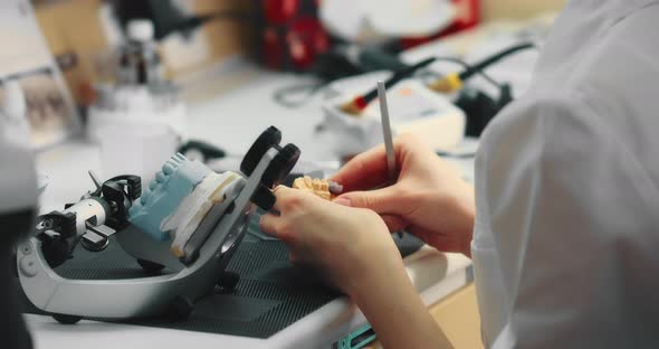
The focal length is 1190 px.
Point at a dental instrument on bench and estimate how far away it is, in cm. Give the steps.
Location: (152, 235)
Edge pixels: (27, 295), (297, 159)
Span in pixels = sqrt((297 - 27)^2 + (295 - 159)^2) = 302 px
Actual span ≈ 20.2 cm
Depth = focal length * actual span / span in pixels = 1190 * 20.2 / 302 = 79.6 cm
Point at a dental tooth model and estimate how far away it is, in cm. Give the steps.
Location: (181, 200)
Edge pixels: (141, 228), (229, 171)
Span in pixels = sqrt((229 - 141)^2 + (228 - 171)^2) = 105 px
Actual span ≈ 6.9 cm
Depth = focal length * actual span / span in pixels = 1190 * 6.9 / 105 = 78.2 cm
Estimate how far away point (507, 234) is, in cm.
72.7
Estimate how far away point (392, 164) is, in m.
0.932
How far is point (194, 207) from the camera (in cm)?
77.6
